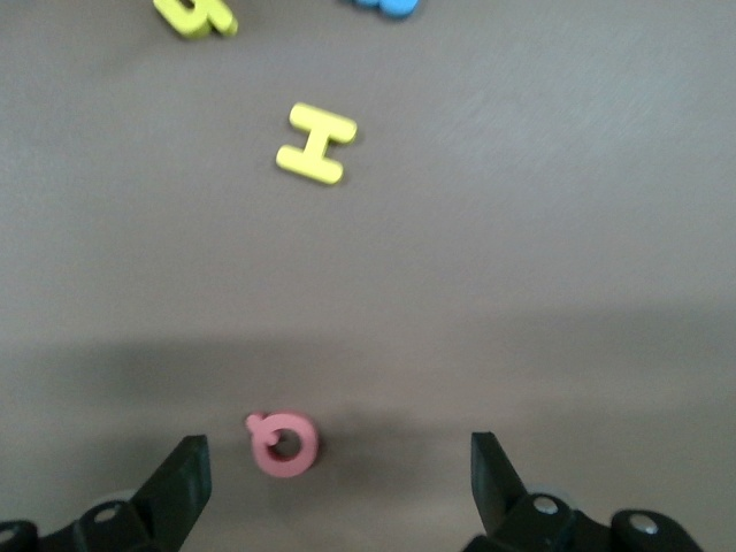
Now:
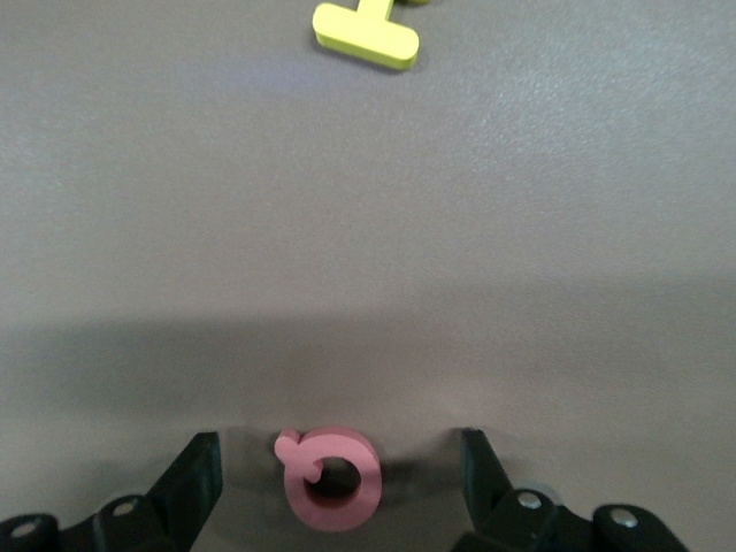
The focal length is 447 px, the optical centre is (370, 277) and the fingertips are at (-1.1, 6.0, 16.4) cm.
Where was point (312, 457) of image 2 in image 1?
[271, 429]
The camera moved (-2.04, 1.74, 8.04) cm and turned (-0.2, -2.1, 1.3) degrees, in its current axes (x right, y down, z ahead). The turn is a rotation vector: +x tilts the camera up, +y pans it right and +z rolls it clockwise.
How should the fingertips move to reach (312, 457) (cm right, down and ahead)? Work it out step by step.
Match in image 1: (271, 429)
Lens distortion: small
Without the rotation = (271, 429) rotated by (0.2, 2.1, -1.3) degrees = (292, 428)
Parallax in y = 428 - 457 = -29 px
Pixels from centre = 428 - 277 = 151 px
Depth = (focal length · move down - pixels from centre · move ahead) / parallax = (447 · 1.74 - 151 · 8.04) / (-29) = (777.78 - 1214.04) / (-29) = -436.26 / (-29) = 15.0 cm
Right of the camera = (x - centre x) · depth / focal length = (312 - 370) · 15.0 / 447 = -1.9 cm
Down from the camera = (y - centre y) · depth / focal length = (457 - 277) · 15.0 / 447 = 6.0 cm
Offset = (right, down, depth) - fingertips = (-1.9, 6.0, 15.0) - (-1.1, 6.0, 16.4) = (-0.8, 0.0, -1.4) cm
Between the fingers? yes
